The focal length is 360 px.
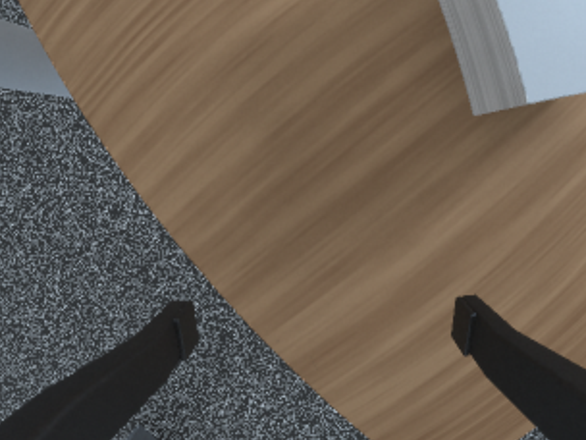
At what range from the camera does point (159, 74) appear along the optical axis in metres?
0.168

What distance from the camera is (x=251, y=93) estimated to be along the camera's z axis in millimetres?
165

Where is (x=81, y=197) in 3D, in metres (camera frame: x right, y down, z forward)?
(-0.712, -0.067, 1.076)

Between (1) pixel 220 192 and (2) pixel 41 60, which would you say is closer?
(1) pixel 220 192

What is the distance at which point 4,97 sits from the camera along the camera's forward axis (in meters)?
1.047

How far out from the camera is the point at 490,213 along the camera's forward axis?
0.163 m

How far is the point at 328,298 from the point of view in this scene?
0.592 ft

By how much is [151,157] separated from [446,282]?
6.51 inches

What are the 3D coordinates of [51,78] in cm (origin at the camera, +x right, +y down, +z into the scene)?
(-35.7, -19.9, 41.8)

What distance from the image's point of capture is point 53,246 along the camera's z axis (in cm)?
112.8

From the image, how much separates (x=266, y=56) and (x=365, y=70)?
1.87 inches

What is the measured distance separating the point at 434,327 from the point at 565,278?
0.278 feet

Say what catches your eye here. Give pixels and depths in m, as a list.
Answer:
- block [519,2]: 0.095 m

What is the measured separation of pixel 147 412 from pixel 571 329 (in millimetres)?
1470

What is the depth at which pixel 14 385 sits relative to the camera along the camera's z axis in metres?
1.333

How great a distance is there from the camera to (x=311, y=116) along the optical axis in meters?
0.164
